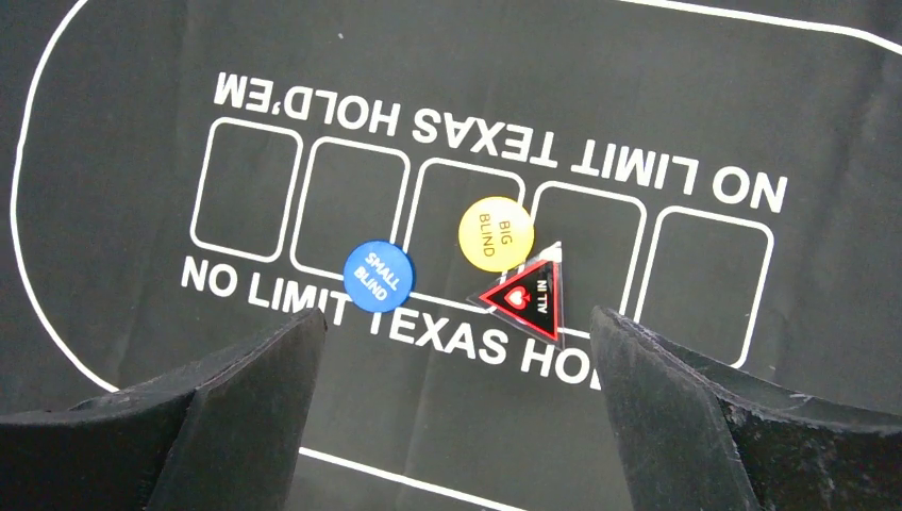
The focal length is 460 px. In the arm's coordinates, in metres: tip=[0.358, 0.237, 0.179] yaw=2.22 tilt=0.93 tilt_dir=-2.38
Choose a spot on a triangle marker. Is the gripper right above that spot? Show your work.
Triangle marker: pixel (521, 298)
Spot straight below the gripper: (490, 326)
Gap right in the image: about 0.021 m
Gap up in the image: about 0.018 m
Image right, in the arm's axes = (cos(yaw), sin(yaw)) = (cos(2.22), sin(2.22)) = (-0.605, 0.797)
Image up, in the arm's axes = (-sin(yaw), cos(yaw)) = (-0.797, -0.605)
Move = gap right * image right + gap up * image up = 0.021 * (-0.605, 0.797) + 0.018 * (-0.797, -0.605) = (-0.027, 0.006) m
Target = tip + move = (0.358, 0.237) + (-0.027, 0.006) = (0.331, 0.243) m
Distance to move = sqrt((-0.027)^2 + 0.006^2) = 0.028 m
Lined up (within 0.02 m)? 0.028 >= 0.02, so no
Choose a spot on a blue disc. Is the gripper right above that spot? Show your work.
Blue disc: pixel (377, 265)
Spot straight below the gripper: (490, 326)
Gap right in the image: about -0.075 m
Gap up in the image: about 0.040 m
Image right, in the arm's axes = (cos(yaw), sin(yaw)) = (cos(2.22), sin(2.22)) = (-0.605, 0.797)
Image up, in the arm's axes = (-sin(yaw), cos(yaw)) = (-0.797, -0.605)
Move = gap right * image right + gap up * image up = -0.075 * (-0.605, 0.797) + 0.040 * (-0.797, -0.605) = (0.013, -0.084) m
Target = tip + move = (0.358, 0.237) + (0.013, -0.084) = (0.371, 0.153) m
Distance to move = sqrt(0.013^2 + (-0.084)^2) = 0.085 m
Lined up (within 0.02 m)? 0.085 >= 0.02, so no
